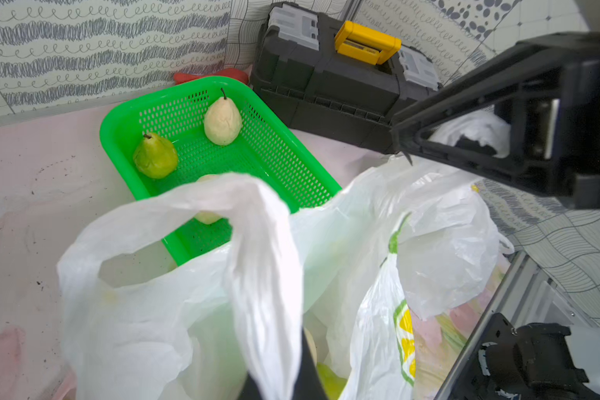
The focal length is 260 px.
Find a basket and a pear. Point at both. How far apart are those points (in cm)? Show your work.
Basket: pixel (265, 153), depth ≈ 51.8 cm
Pear: pixel (154, 157), depth ≈ 40.6 cm
Offset across the image ≈ 16.6 cm
Depth offset = 51.8 - 40.6 = 11.2 cm
Total distance = sqrt(offset across the image^2 + depth offset^2) = sqrt(16.6^2 + 11.2^2) = 20.0 cm
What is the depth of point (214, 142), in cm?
51.0
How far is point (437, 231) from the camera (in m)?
0.421
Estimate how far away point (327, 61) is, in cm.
49.5
